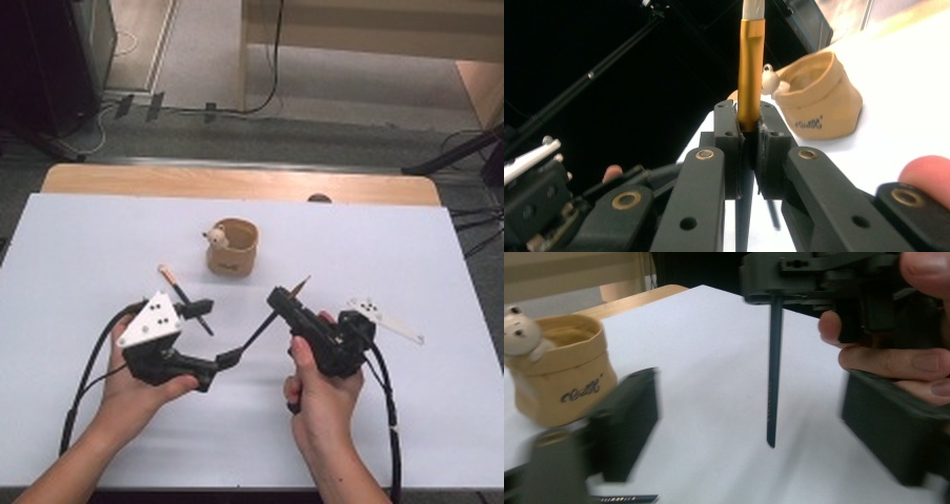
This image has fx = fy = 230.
From this vantage point, how far off is the tan pouch @ [567, 382]?
About 0.188 meters.
From where this photo was taken, how far away is pixel [827, 441]?
Roughly 0.227 meters from the viewpoint.
Report the point-to-point distance between pixel [583, 430] and the tan pouch @ [567, 382].
Looks like 0.158 meters.
Depth estimate for pixel [573, 339], please.
About 0.227 meters from the camera.
How far back from the lens is pixel [897, 403]?
Somewhere near 0.066 meters.
At what distance from the camera does pixel [643, 299] appear?
I'd estimate 0.522 meters.
